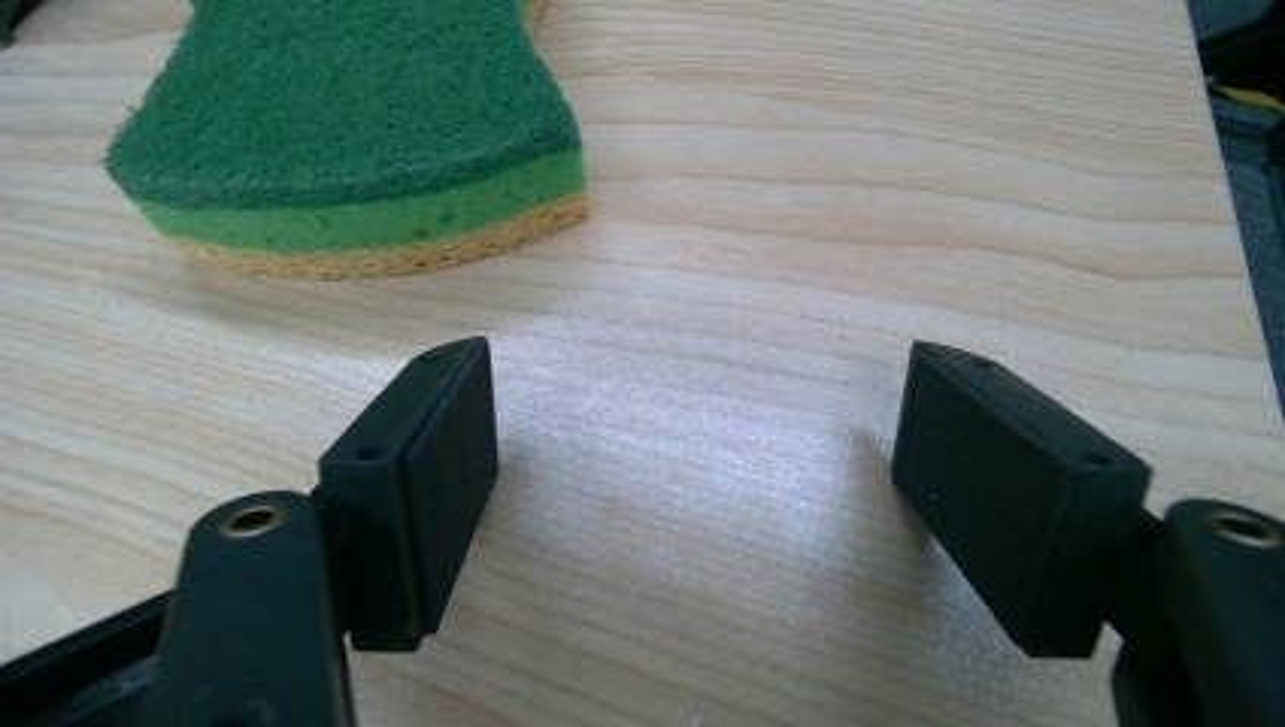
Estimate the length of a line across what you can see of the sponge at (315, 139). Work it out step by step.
Actual size ~ 7.5 cm
Endpoints: (113, 139), (580, 139)
Size in the image = 580 - 113 = 467 px
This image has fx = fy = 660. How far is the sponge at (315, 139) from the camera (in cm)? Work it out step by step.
Depth = focal length * actual size / size in the image = 660 * 7.5 / 467 = 10.6 cm
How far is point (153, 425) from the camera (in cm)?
11.1
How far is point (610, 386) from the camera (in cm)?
11.5
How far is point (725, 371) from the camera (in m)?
0.12
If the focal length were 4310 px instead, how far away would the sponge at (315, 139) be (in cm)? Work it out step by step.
Depth = focal length * actual size / size in the image = 4310 * 7.5 / 467 = 69.2 cm
